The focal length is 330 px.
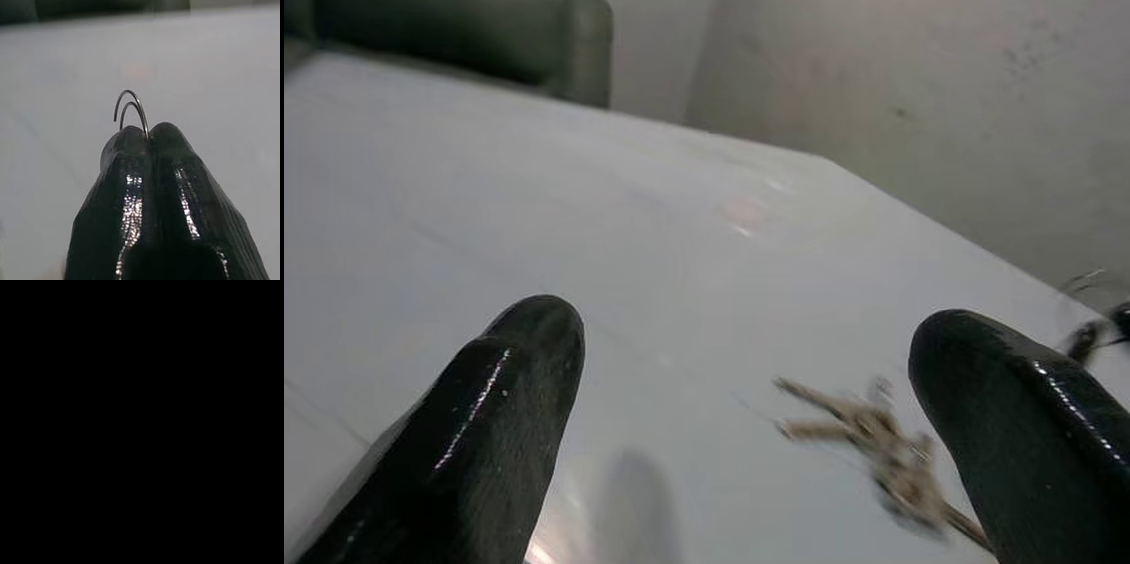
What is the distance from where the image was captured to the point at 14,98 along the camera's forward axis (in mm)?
356

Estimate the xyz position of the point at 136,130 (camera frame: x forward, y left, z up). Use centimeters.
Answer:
(9.9, 0.1, 0.3)

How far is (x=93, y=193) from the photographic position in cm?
7.0

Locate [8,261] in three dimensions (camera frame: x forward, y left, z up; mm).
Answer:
(161, 64, -59)

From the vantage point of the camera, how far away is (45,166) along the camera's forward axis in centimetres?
23.4

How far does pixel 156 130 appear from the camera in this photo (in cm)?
9.8

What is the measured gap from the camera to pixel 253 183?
0.676 feet

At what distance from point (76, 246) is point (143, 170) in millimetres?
21

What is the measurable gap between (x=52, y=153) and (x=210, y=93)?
17.0 centimetres

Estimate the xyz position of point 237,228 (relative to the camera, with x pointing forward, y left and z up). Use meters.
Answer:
(0.065, -0.019, -0.017)

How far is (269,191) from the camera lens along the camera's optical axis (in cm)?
19.7

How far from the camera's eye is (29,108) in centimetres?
32.9

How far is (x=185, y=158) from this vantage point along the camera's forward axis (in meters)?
0.07

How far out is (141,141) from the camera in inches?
3.40
